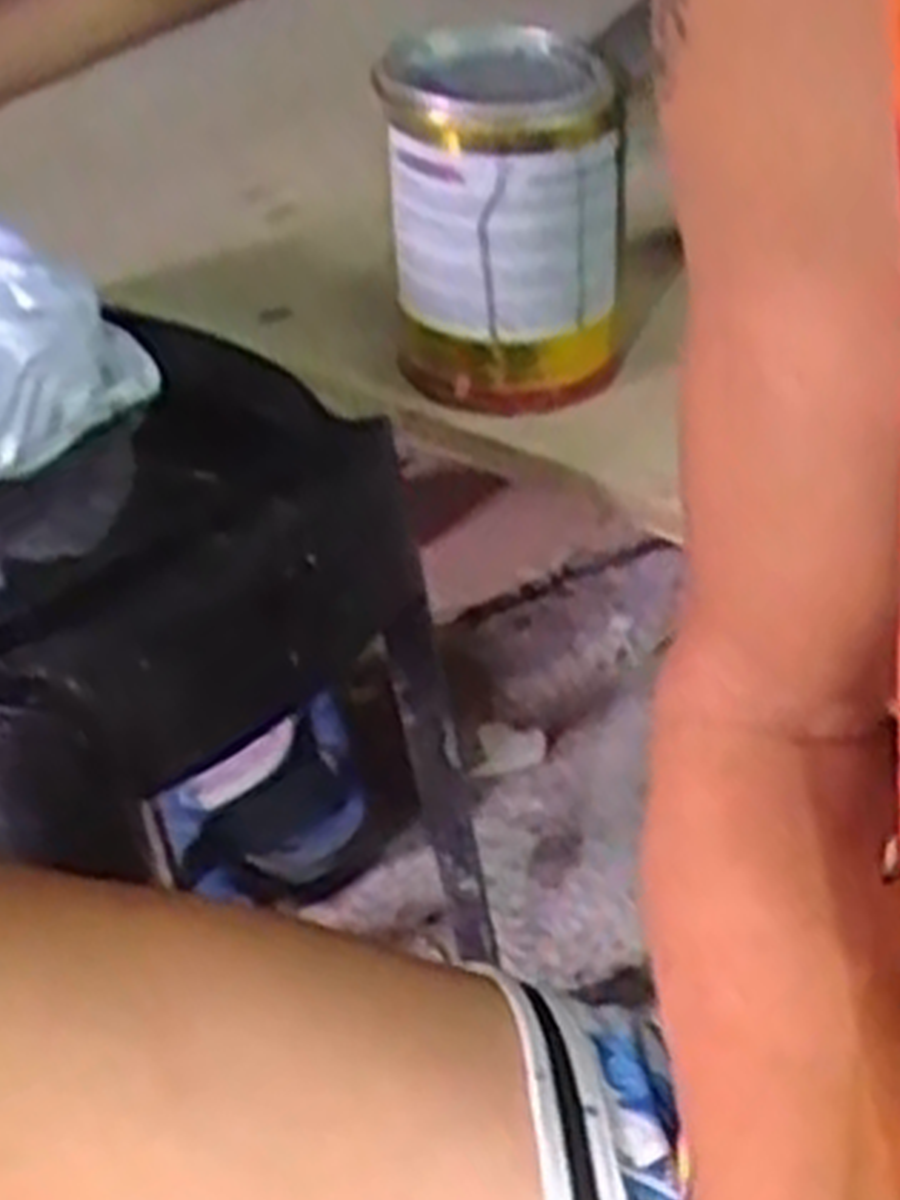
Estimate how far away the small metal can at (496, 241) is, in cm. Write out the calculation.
Edge pixels: (491, 26), (531, 411)
True size ≈ 17.3 cm
Size in the image = √((531 − 491)² + (411 − 26)²) = 387 px
Focal length ≈ 1640 px
Depth = focal length × true size ÷ size in the image = 1640 × 17.3 ÷ 387 = 73.3 cm
